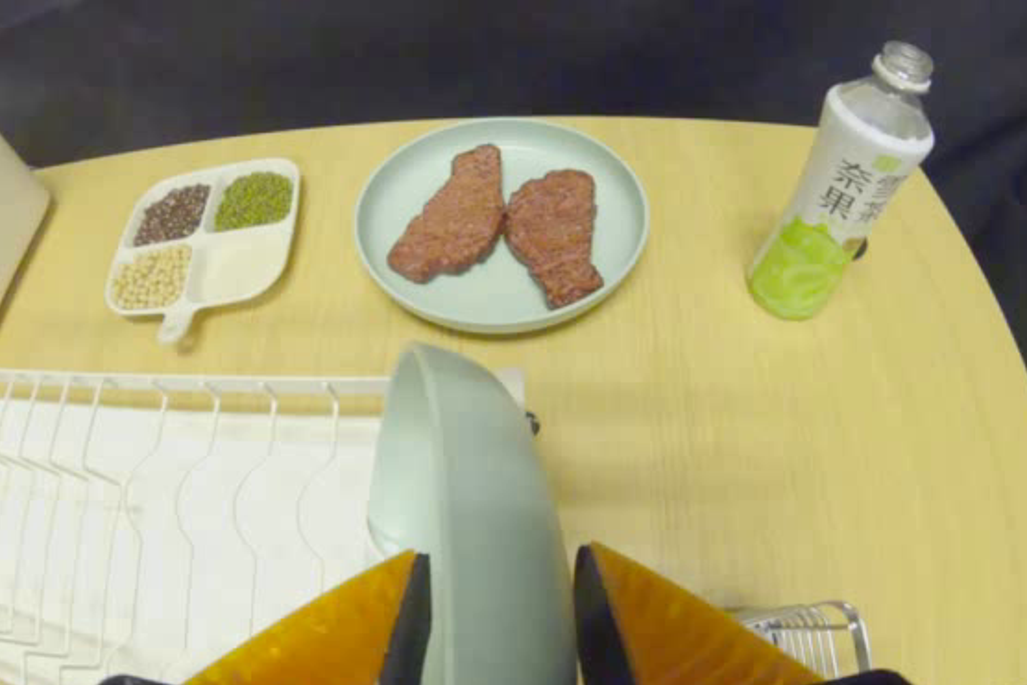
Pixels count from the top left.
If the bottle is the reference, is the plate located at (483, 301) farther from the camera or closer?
Farther.

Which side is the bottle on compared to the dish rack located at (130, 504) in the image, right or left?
Right.

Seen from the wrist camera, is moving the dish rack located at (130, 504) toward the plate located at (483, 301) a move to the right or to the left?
Right.

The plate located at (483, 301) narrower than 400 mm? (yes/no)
Yes.

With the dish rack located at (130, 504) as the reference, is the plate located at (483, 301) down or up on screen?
Up.

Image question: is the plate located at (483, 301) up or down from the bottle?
Down.

